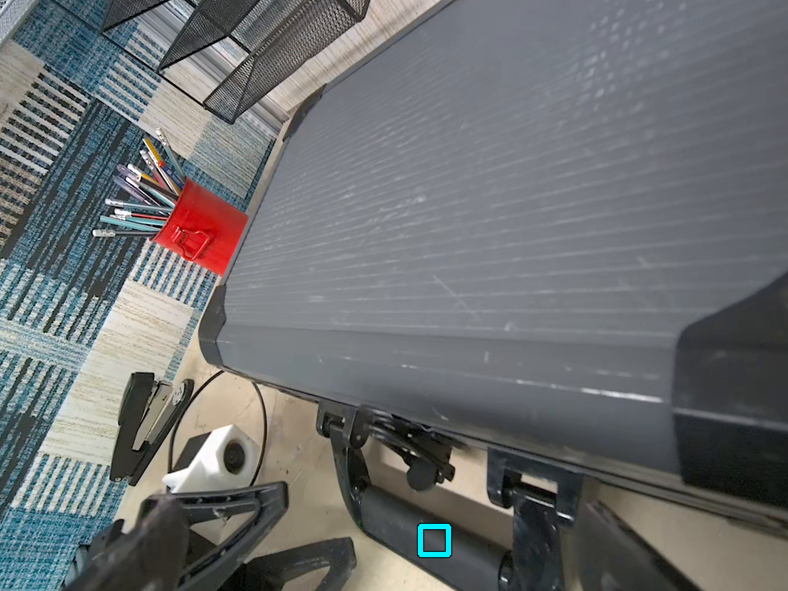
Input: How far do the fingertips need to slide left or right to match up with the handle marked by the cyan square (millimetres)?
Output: 24 millimeters to the right
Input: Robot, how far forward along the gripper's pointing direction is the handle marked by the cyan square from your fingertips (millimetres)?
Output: Approx. 61 millimeters
